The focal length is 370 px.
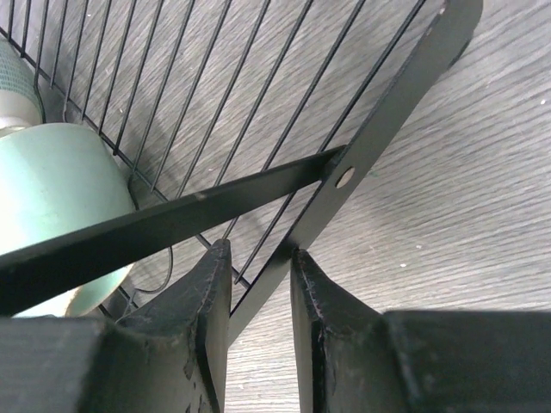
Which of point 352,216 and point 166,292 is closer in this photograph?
point 166,292

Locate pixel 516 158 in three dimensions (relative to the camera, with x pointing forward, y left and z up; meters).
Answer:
(0.134, -0.087, 0.017)

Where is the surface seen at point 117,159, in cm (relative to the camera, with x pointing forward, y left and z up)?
(25.8, 11.0, 3.3)

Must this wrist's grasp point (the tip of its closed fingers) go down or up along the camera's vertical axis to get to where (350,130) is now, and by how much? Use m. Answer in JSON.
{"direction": "up", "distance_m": 0.054}

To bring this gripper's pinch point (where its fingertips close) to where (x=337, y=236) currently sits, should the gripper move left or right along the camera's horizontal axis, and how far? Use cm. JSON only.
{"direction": "right", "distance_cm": 3.5}

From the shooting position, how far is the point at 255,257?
212 mm

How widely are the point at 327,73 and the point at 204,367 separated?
13.4 centimetres

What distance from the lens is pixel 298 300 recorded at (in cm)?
10.7

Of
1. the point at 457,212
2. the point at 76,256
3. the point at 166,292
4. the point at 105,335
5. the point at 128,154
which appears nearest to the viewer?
the point at 105,335

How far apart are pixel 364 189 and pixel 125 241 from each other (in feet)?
0.386

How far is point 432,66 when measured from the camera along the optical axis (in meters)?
0.123

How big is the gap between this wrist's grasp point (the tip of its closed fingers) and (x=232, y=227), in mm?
69

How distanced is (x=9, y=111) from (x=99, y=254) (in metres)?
0.204

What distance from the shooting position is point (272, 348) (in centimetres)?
22.4

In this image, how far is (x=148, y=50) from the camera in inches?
8.55

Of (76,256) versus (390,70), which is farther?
(390,70)

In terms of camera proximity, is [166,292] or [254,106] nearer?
[166,292]

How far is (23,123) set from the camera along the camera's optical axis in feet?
0.730

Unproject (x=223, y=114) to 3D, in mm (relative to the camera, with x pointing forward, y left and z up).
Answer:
(200, 28, 49)

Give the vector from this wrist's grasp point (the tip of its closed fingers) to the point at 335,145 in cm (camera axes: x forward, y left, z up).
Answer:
(2.2, -3.2, 4.8)

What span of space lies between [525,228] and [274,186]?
98 mm

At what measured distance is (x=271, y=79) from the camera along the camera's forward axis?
0.174 meters

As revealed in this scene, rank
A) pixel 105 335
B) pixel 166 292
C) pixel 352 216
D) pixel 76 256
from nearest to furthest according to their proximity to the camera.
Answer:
pixel 105 335 → pixel 76 256 → pixel 166 292 → pixel 352 216

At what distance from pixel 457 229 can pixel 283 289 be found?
0.097m

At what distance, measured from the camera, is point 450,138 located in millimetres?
144

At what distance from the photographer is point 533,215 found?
0.135m

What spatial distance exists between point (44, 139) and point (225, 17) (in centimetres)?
10.6
